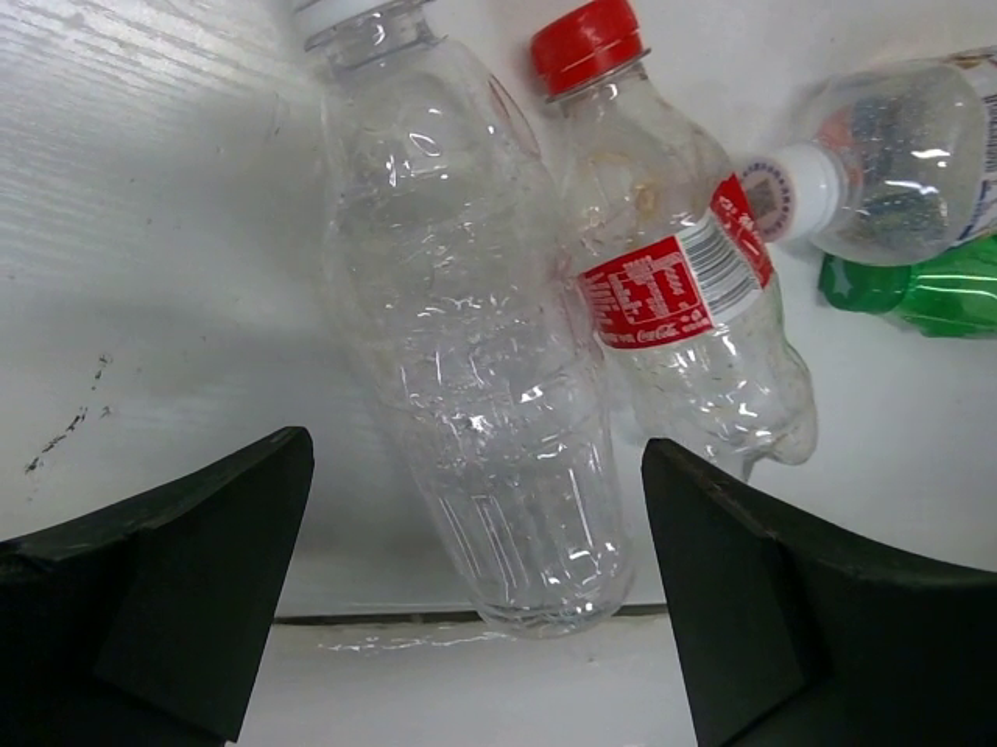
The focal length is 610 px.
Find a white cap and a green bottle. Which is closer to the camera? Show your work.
White cap: at (795, 187), depth ~ 19.5 cm
Green bottle: at (943, 294), depth ~ 26.0 cm
Comparison: 19.5 < 26.0
Answer: white cap
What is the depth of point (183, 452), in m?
0.184
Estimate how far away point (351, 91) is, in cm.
15.6
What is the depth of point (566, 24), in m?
0.166
